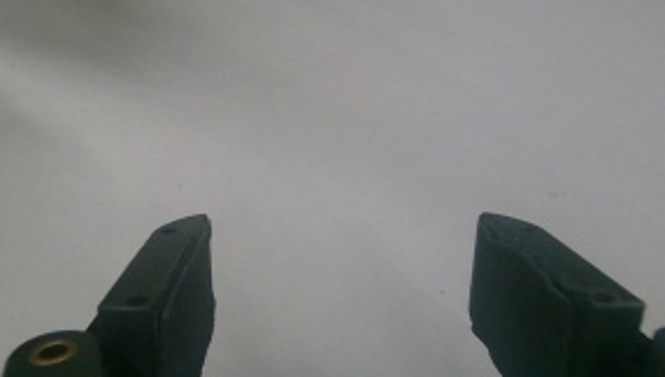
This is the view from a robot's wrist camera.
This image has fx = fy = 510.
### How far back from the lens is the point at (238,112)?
8.4in

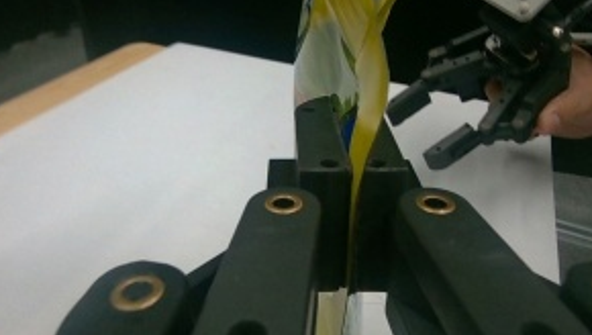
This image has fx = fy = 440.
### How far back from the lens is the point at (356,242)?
3.5in

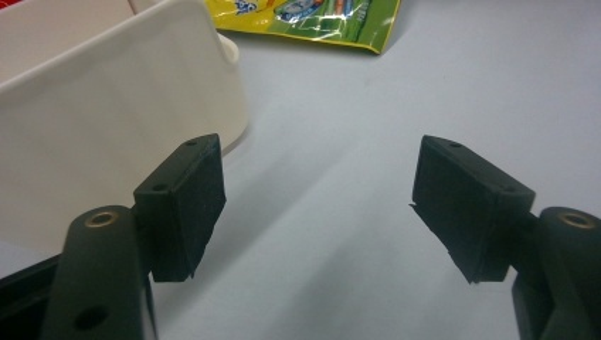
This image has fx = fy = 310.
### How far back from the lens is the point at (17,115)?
3.8in

